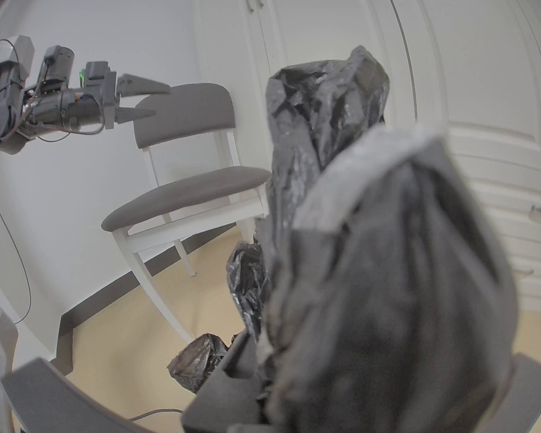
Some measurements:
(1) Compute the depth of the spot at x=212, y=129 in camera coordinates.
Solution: 24.2 in
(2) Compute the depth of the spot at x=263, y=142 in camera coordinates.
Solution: 24.2 in
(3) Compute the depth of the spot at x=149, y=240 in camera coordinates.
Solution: 12.6 in
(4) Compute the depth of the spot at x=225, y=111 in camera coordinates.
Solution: 23.6 in
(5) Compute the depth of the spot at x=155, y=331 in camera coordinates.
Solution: 19.3 in
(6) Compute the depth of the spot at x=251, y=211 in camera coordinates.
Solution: 15.1 in
